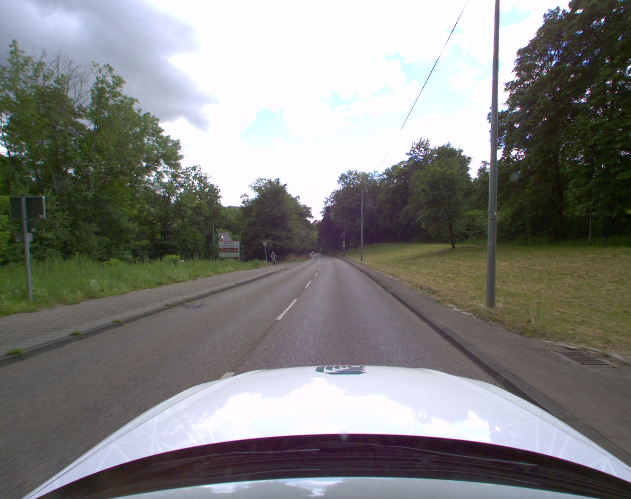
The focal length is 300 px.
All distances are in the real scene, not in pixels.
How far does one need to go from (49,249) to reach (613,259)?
3561 centimetres

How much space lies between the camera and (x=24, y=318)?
23.4ft

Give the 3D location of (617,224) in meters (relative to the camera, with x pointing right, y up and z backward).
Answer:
(21.79, 1.76, -20.17)

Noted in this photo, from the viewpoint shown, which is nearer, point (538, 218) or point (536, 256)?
point (536, 256)

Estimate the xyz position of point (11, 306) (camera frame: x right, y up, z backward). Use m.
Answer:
(-7.21, -1.33, -7.69)

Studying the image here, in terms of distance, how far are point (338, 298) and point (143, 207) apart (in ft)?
156

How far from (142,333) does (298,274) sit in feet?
49.1

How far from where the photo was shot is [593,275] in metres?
8.92

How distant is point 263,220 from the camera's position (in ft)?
153

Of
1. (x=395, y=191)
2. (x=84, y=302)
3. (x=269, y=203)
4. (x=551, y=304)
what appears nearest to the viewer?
(x=551, y=304)

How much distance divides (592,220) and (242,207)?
59637 millimetres

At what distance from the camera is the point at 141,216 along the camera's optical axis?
4965cm

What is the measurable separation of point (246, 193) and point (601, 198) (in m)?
62.7

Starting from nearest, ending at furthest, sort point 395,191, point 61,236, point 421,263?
1. point 421,263
2. point 61,236
3. point 395,191

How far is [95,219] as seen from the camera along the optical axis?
1226 inches

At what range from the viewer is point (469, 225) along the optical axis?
131ft

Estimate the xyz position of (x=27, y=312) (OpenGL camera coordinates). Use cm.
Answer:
(-691, -150, -777)

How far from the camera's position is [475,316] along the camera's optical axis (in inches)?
251

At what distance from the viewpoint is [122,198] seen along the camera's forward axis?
31.7 metres

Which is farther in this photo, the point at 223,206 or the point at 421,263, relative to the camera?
the point at 223,206

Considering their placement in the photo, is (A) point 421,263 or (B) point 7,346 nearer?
(B) point 7,346

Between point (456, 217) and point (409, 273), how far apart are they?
16016mm

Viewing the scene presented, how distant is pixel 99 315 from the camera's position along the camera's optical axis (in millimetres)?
7314
